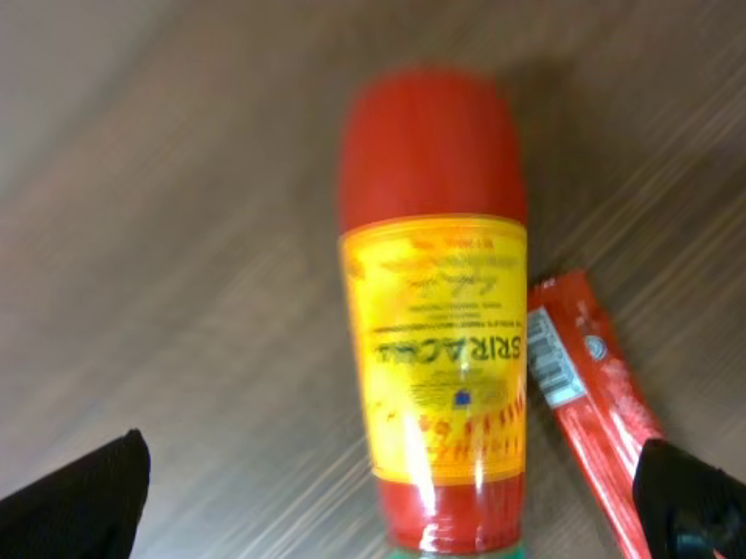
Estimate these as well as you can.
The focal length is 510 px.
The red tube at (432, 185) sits 91 millimetres from the gripper's fingertips.
